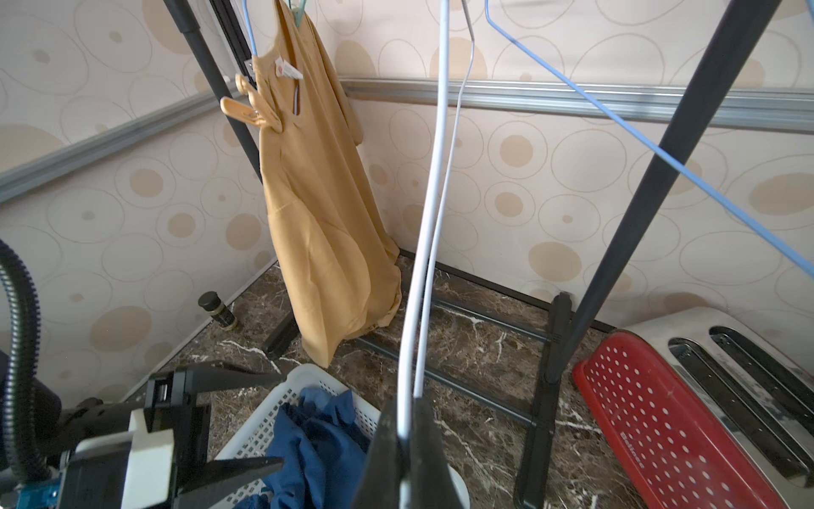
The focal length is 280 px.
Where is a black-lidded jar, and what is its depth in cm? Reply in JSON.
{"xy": [210, 301], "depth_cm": 65.9}
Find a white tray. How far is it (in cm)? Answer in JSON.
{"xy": [250, 442], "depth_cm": 46.0}
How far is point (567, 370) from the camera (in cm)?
55.7
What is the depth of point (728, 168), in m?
0.37
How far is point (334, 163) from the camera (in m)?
0.49
